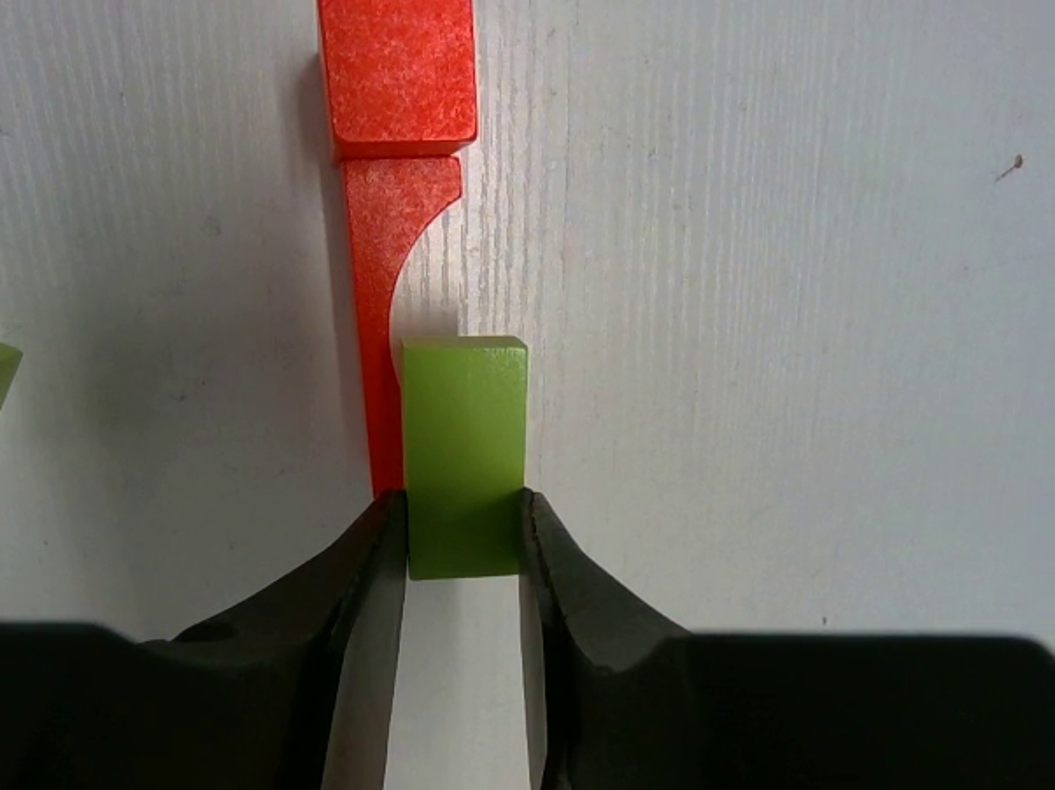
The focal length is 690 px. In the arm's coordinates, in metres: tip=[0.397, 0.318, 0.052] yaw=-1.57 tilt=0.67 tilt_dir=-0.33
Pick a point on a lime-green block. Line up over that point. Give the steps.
Lime-green block: pixel (465, 384)
Going straight down, the gripper lands at: (465, 507)
Offset right in the image ~ -0.002 m
Offset up in the image ~ 0.028 m
Image right, in the arm's axes = (cos(yaw), sin(yaw)) = (cos(-1.57), sin(-1.57)) = (0.001, -1.000)
Image up, in the arm's axes = (-sin(yaw), cos(yaw)) = (1.000, 0.001)
Move = offset right * image right + offset up * image up = -0.002 * (0.001, -1.000) + 0.028 * (1.000, 0.001) = (0.028, 0.002) m
Goal = tip + move = (0.397, 0.318) + (0.028, 0.002) = (0.425, 0.320) m
Distance to move = sqrt(0.028**2 + 0.002**2) = 0.028 m
Lined up before moving (within 0.02 m)? 0.028 >= 0.02, so no
